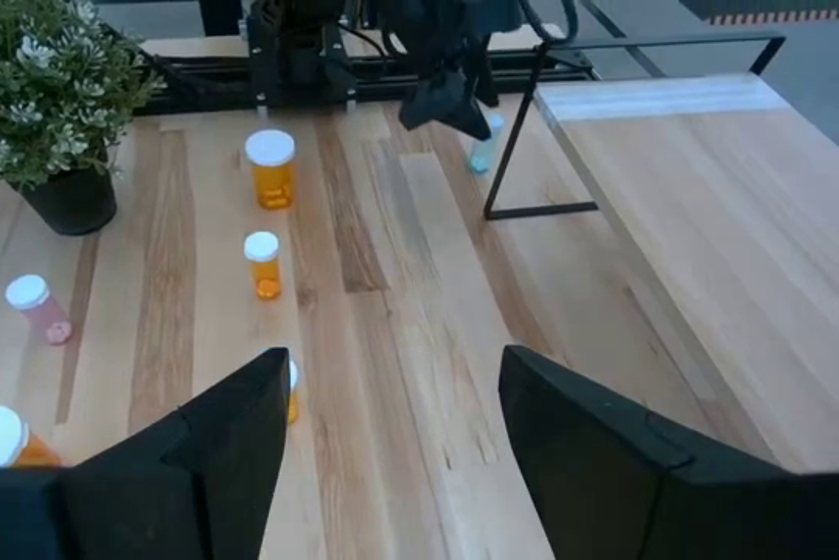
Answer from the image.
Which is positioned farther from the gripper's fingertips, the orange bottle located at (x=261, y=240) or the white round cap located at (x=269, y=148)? The white round cap
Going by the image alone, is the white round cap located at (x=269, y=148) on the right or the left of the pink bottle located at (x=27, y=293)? Right
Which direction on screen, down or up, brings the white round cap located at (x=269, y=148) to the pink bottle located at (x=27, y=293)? Down
